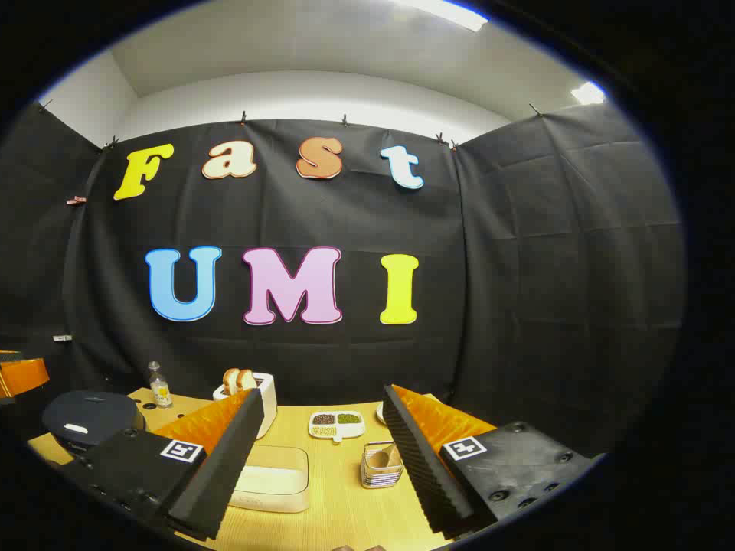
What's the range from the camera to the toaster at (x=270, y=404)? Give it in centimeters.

59.4 centimeters

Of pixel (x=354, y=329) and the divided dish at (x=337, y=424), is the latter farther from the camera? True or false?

false

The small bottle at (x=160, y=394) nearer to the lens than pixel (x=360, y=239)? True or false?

true

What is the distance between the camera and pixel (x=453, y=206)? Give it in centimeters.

129.0 centimeters

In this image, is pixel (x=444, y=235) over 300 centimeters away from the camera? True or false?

false

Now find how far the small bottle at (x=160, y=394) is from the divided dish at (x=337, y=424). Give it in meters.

0.590 meters

